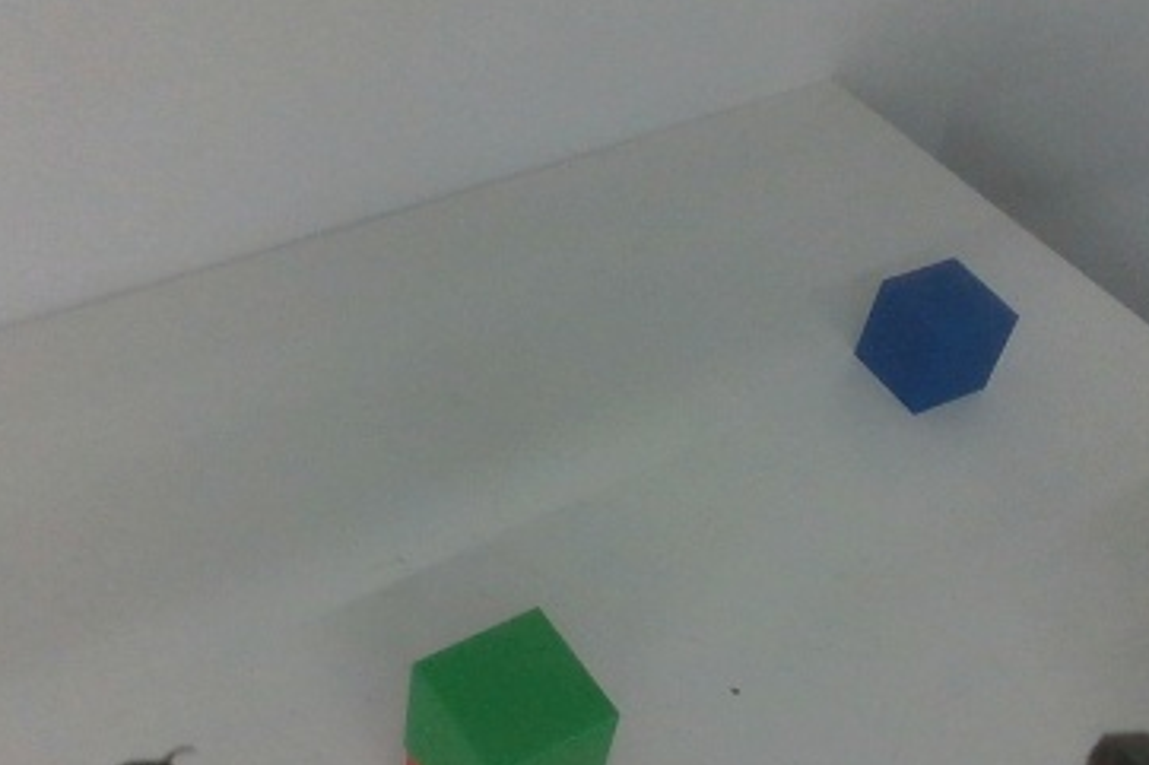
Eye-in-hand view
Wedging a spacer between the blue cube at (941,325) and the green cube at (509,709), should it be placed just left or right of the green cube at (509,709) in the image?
Right
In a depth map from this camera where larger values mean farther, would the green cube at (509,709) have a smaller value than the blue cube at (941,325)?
Yes
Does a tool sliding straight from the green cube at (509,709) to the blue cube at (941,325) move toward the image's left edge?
No
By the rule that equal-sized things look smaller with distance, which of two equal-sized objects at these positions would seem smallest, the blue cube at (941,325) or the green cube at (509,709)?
The blue cube
